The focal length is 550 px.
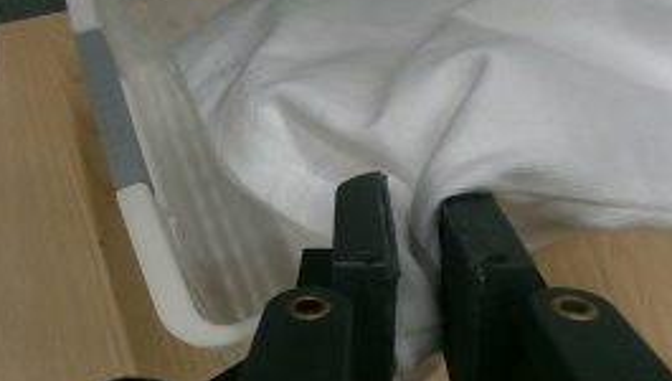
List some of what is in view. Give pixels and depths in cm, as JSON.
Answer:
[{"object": "cloth", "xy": [607, 31], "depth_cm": 11.5}, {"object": "basket", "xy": [133, 184], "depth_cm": 19.3}]

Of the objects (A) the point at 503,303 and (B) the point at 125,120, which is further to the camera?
(B) the point at 125,120

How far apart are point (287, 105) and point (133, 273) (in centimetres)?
17.8

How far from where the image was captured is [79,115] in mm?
306

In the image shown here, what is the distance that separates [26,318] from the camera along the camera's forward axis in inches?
9.83

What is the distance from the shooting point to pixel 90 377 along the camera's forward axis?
0.239 m

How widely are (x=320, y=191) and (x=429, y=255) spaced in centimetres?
3.2

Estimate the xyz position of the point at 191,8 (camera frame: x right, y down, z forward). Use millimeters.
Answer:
(-80, -101, 309)

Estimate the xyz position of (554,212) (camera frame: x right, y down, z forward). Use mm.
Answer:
(43, 4, 107)

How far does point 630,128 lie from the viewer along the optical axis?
0.342 feet

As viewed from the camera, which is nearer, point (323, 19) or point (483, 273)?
point (483, 273)

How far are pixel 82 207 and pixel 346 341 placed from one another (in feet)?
0.818

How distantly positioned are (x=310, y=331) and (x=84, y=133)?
273 millimetres

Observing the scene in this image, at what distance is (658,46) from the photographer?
11.3 cm

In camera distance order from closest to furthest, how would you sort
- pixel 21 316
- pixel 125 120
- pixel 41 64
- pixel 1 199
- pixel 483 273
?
pixel 483 273 → pixel 125 120 → pixel 21 316 → pixel 1 199 → pixel 41 64

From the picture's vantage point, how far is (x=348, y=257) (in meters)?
0.077

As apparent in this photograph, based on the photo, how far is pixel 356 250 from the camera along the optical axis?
0.079 m

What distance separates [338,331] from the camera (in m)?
0.066
